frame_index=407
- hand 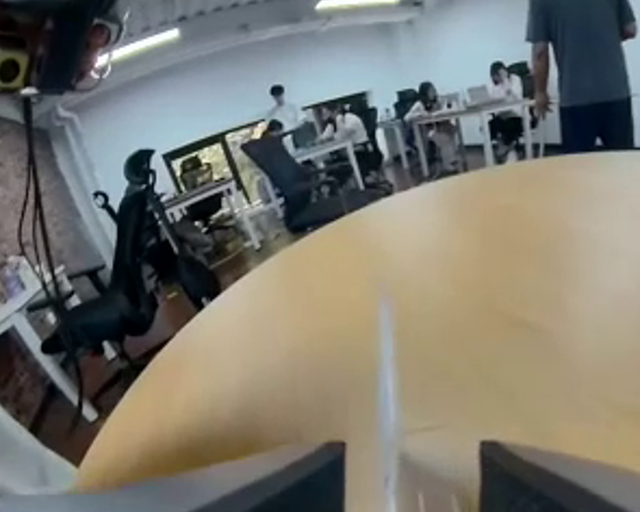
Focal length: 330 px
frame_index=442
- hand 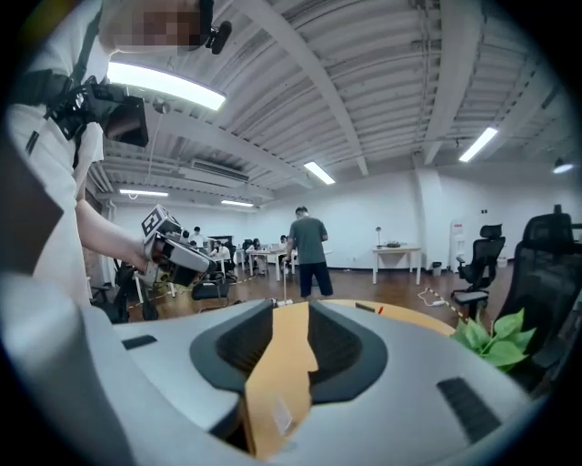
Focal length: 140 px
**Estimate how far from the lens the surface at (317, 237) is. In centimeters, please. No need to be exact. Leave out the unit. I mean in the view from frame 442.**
188

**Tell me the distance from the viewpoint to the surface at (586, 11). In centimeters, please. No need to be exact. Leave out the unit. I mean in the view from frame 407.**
99

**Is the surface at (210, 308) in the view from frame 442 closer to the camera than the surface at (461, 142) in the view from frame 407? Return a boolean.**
true

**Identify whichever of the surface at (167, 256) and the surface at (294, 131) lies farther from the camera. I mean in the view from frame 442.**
surface at (294, 131)

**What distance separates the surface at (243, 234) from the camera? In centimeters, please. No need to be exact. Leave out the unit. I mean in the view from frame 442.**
639

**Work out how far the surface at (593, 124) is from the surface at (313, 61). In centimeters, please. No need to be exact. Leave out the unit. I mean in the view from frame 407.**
509

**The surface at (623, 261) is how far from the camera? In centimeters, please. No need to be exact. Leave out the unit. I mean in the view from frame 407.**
20

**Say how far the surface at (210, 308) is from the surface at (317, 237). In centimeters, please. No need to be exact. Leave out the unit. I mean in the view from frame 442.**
231

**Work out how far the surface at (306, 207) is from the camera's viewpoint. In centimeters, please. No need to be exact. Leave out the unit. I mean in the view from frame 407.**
229

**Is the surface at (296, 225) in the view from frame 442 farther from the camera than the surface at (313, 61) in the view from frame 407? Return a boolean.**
false

